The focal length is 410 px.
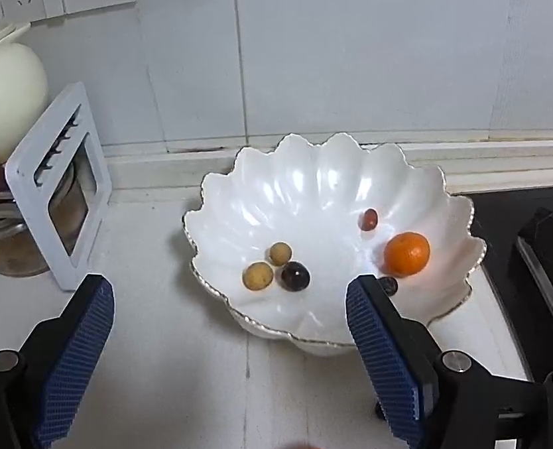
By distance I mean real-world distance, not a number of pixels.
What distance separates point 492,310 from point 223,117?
37.9 cm

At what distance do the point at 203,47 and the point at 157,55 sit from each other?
0.179ft

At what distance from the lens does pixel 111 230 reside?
1.531 feet

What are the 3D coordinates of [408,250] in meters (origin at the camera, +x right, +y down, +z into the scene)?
(0.127, 0.027, 0.379)

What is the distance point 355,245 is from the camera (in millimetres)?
437

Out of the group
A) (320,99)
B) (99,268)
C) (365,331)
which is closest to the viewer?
(365,331)

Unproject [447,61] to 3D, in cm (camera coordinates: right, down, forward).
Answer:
(21.5, -19.1, 43.9)

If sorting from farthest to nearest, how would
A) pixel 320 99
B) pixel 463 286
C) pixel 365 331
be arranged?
pixel 320 99, pixel 463 286, pixel 365 331

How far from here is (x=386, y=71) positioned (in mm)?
448

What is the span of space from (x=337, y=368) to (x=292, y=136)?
0.27 metres

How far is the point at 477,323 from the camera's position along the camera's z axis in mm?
362

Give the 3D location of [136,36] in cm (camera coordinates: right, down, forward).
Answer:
(-15.3, -20.8, 40.0)

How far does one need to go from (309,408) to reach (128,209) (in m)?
0.33

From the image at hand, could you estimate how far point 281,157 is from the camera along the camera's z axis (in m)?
0.47

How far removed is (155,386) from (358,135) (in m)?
0.38

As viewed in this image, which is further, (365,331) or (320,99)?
(320,99)

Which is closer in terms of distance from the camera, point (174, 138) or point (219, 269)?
point (219, 269)

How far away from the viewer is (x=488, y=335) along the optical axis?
35.0 cm

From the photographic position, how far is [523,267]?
403 millimetres

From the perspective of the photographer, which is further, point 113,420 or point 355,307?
point 113,420

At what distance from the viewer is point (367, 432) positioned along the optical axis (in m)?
0.29

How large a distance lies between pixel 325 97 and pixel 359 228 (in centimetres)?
15.9

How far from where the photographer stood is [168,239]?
17.97 inches
